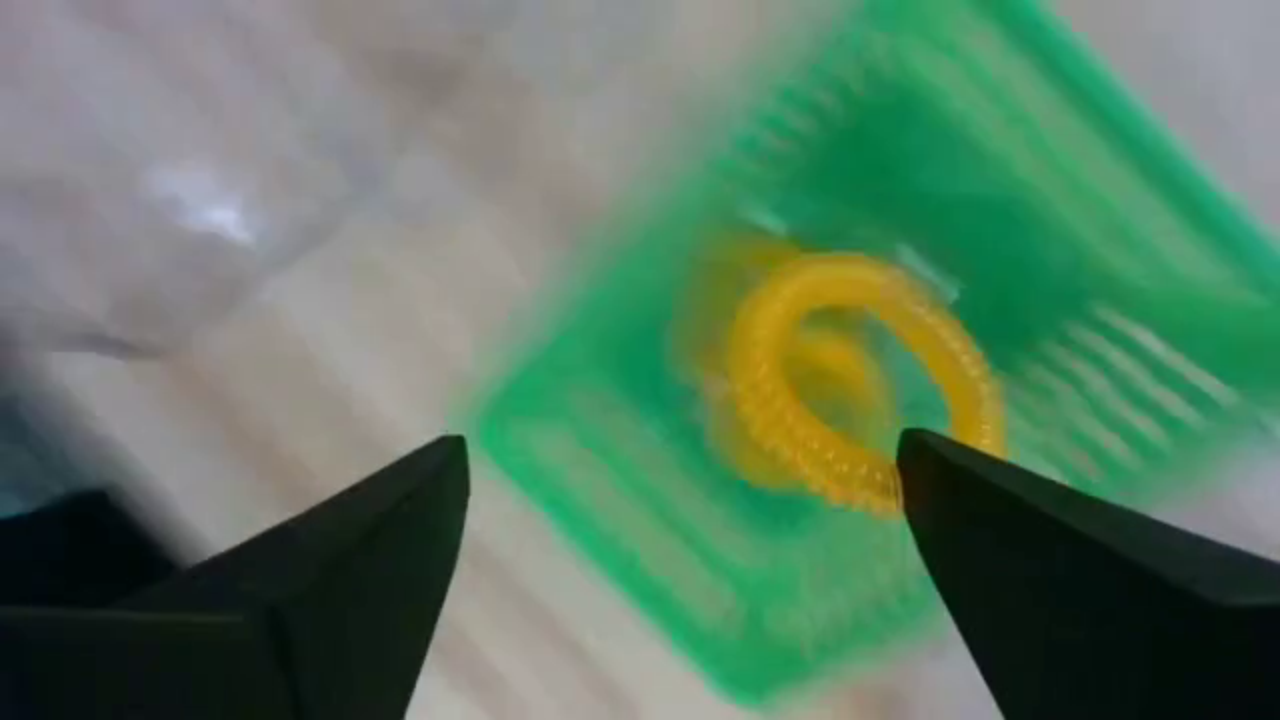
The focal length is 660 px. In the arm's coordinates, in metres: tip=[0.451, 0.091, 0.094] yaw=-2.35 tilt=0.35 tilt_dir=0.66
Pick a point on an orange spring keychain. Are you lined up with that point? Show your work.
Orange spring keychain: at (857, 385)
Spot straight below the gripper: (784, 326)
Gap right in the image: about 0.023 m
Gap up in the image: about -0.011 m
Image right, in the arm's axes = (cos(yaw), sin(yaw)) = (cos(-2.35), sin(-2.35)) = (-0.703, -0.711)
Image up, in the arm's axes = (-sin(yaw), cos(yaw)) = (0.711, -0.703)
Move = gap right * image right + gap up * image up = 0.023 * (-0.703, -0.711) + (-0.011) * (0.711, -0.703) = (-0.024, -0.009) m
Target = tip + move = (0.451, 0.091) + (-0.024, -0.009) = (0.427, 0.082) m
Distance to move = sqrt((-0.024)^2 + (-0.009)^2) = 0.026 m
Lined up (within 0.02 m)? 0.026 >= 0.02, so no
